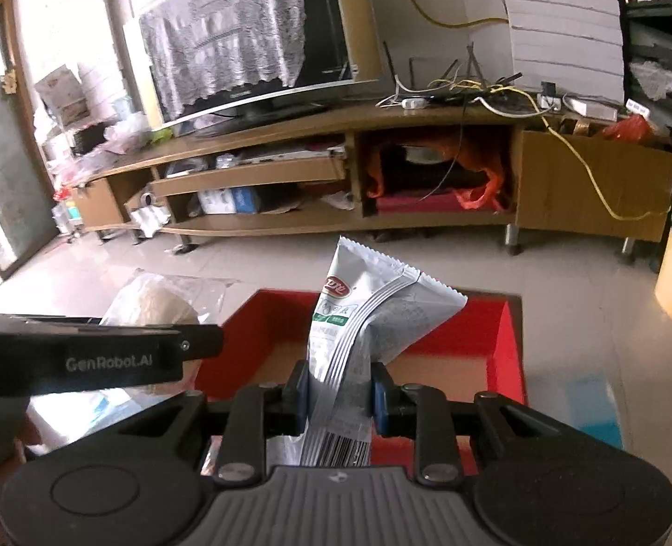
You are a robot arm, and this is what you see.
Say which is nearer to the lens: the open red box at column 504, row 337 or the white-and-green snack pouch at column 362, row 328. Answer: The white-and-green snack pouch.
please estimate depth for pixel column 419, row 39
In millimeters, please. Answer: 900 mm.
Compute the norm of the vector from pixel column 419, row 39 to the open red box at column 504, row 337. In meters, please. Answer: 1.009 m.
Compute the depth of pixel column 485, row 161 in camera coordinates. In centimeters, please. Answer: 80.2 cm.
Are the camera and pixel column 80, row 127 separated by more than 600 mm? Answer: Yes.
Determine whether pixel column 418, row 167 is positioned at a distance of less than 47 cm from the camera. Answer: No.
